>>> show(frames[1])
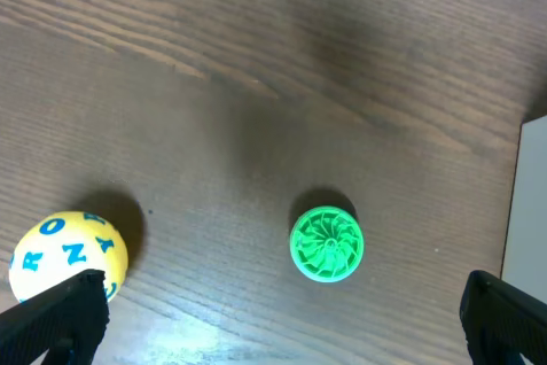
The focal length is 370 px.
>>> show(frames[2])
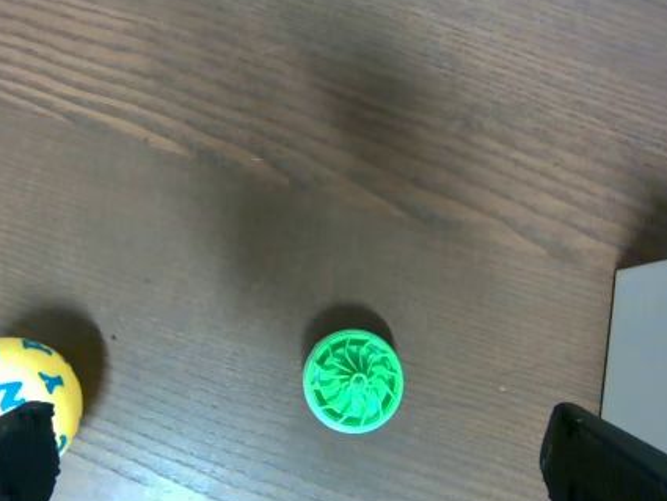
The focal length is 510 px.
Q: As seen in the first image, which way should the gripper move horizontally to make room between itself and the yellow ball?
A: right
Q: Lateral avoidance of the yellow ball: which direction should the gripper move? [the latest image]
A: right
